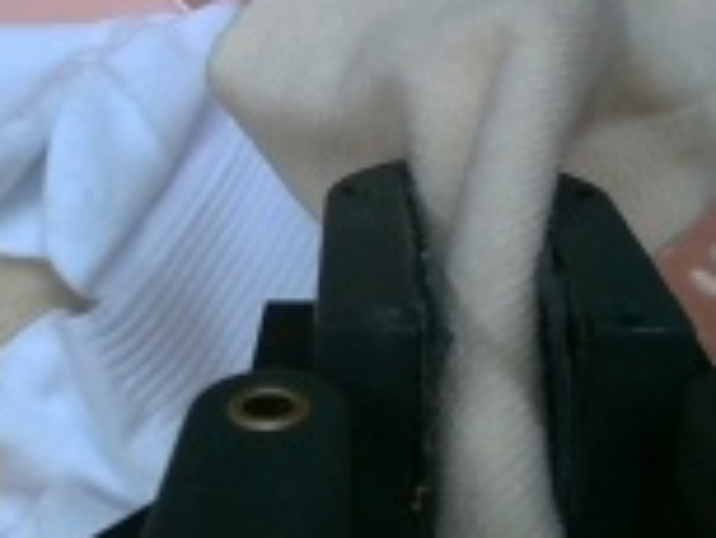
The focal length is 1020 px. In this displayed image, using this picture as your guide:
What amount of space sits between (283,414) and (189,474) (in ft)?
0.03

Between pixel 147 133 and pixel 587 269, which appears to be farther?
pixel 147 133

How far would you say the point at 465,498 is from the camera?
0.09m

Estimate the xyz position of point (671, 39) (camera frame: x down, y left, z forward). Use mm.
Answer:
(-28, -38, 120)

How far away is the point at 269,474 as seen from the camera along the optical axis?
0.07 metres

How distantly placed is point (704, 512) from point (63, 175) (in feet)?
0.61

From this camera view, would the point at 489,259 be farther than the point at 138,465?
No

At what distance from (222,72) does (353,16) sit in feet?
0.07

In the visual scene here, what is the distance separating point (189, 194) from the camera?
0.778 feet

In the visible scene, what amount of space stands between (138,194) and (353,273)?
15.3 centimetres

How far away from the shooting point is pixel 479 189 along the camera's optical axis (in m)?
0.09

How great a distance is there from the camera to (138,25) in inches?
10.23

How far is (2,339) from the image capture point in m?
0.23

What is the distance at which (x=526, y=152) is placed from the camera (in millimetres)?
93

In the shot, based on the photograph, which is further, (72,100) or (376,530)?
(72,100)

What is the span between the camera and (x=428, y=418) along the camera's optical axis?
0.09m

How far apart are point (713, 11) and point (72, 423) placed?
15.8 cm

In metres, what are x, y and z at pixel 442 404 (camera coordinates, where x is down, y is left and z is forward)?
(0.011, -0.007, 0.088)

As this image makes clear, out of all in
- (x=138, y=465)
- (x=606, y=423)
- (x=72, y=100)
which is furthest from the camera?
(x=72, y=100)

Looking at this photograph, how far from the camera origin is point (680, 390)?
0.251ft

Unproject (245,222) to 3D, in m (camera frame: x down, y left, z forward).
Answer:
(-0.011, 0.026, 0.238)

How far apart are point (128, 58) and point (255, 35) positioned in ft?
0.42

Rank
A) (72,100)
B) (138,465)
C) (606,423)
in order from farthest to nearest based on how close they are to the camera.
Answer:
(72,100) > (138,465) > (606,423)
